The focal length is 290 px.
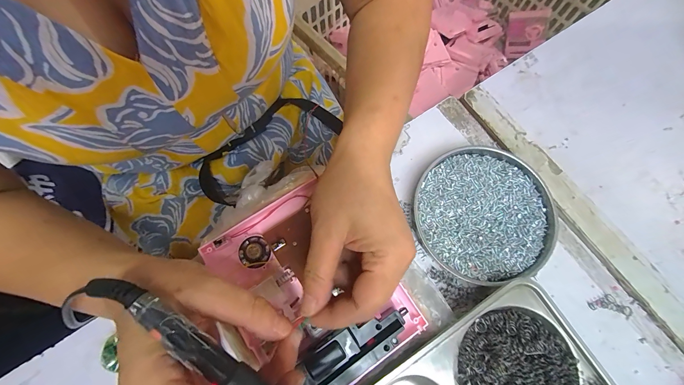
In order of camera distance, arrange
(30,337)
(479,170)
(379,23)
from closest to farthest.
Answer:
1. (379,23)
2. (479,170)
3. (30,337)

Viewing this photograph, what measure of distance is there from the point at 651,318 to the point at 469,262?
0.179 m

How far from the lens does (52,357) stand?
269 millimetres

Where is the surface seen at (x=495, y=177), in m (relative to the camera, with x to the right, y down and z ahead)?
(0.159, -0.015, 0.298)

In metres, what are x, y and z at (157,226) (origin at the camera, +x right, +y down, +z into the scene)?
(-0.233, 0.043, 0.363)

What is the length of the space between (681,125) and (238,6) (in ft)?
1.568

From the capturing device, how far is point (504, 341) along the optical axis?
23.8 cm

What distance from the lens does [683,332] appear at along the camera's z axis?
0.268m

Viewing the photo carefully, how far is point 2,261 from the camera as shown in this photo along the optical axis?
0.692ft

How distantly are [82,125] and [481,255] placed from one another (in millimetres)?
336

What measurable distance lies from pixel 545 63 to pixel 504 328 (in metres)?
0.310

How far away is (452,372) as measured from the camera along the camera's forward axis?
22.8 cm

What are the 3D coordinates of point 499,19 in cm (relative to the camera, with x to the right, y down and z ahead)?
(60.6, -66.6, 111.1)

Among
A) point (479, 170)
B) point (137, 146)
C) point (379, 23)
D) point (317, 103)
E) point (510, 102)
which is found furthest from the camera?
point (317, 103)

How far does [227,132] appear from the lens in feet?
1.021

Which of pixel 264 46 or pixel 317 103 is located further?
pixel 317 103

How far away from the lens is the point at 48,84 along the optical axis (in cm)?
16.3

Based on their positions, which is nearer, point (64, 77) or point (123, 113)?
point (64, 77)

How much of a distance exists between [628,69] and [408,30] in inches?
11.04

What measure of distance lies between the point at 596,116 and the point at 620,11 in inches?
6.12

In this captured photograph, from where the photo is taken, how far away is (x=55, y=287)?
194 millimetres

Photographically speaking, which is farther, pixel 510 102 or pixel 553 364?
pixel 510 102

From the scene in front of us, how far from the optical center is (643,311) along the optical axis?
27.6cm
